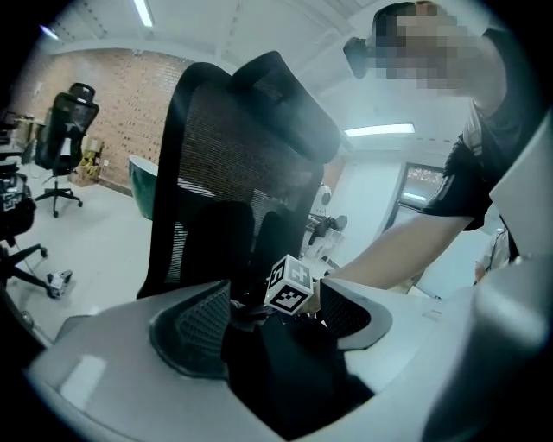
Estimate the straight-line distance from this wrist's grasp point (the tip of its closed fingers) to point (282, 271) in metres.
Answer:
0.126

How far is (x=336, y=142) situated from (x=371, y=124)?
8.669 ft

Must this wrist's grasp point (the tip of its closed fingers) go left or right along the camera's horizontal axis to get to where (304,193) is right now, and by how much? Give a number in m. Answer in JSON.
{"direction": "right", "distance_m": 0.090}

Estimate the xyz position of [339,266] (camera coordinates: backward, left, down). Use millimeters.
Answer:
(-2455, -1284, 967)

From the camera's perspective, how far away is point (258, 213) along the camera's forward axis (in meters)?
0.332

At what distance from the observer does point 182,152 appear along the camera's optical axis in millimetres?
187

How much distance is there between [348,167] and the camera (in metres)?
2.832

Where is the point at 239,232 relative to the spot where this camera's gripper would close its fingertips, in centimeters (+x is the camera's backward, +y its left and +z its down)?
(-19.7, 9.6, -2.1)

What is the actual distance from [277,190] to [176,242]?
27.4cm

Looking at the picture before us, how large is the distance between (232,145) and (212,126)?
56 mm

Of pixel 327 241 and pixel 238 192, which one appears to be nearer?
pixel 238 192

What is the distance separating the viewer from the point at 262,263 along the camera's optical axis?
1.281 feet

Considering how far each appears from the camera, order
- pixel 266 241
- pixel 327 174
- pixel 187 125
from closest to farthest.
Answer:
pixel 187 125 → pixel 266 241 → pixel 327 174

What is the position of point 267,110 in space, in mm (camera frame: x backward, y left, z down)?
(-255, 22, -258)

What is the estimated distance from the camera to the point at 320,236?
93.20 inches

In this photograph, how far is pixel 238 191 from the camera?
280 millimetres

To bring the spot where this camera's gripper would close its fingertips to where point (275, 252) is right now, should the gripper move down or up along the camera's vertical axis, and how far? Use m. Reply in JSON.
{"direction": "down", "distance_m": 0.051}

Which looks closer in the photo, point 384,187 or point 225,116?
point 225,116

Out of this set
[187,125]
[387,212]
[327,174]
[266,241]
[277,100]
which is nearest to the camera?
[187,125]

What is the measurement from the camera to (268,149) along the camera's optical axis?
310 mm

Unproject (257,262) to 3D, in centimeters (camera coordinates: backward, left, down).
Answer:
(-38.0, 5.6, 13.1)

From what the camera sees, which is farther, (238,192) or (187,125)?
(238,192)

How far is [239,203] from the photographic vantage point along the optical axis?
28.9cm

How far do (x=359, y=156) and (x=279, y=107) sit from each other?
10.847 feet

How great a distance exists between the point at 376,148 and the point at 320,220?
2068 mm

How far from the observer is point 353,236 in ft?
7.793

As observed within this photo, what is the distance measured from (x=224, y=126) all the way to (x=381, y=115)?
9.097ft
